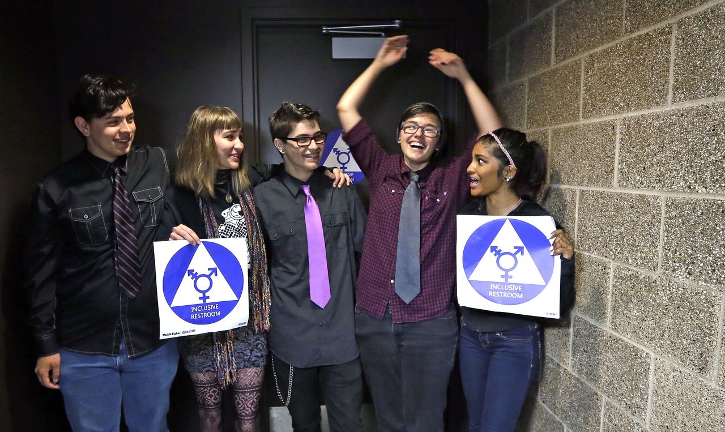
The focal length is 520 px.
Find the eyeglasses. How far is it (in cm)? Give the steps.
Location: (308, 139)
Opposite edges: (284, 138), (326, 137)
Size in the image = √((326 - 284)² + (138 - 137)²) = 42 px
Actual size ≈ 14.4 cm
Depth = focal length · actual size / size in the image = 520 · 14.4 / 42 = 178.3 cm
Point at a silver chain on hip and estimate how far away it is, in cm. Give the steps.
Location: (277, 383)
Opposite edges: (272, 354), (287, 405)
Size in the image = √((287 - 272)² + (405 - 354)²) = 53 px
Actual size ≈ 18.4 cm
Depth = focal length · actual size / size in the image = 520 · 18.4 / 53 = 180.5 cm
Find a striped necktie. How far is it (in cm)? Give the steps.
Location: (126, 239)
Opposite edges: (115, 163), (131, 297)
Size in the image = √((131 - 115)² + (297 - 163)²) = 135 px
Actual size ≈ 42.6 cm
Depth = focal length · actual size / size in the image = 520 · 42.6 / 135 = 164.1 cm
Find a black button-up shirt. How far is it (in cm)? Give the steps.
Location: (89, 256)
Opposite edges: (80, 351), (105, 162)
Size in the image = √((105 - 80)² + (351 - 162)²) = 191 px
Actual size ≈ 60.3 cm
Depth = focal length · actual size / size in the image = 520 · 60.3 / 191 = 164.2 cm
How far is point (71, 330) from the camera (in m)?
1.639
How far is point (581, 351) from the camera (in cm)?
157.9
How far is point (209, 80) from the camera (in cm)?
216.9
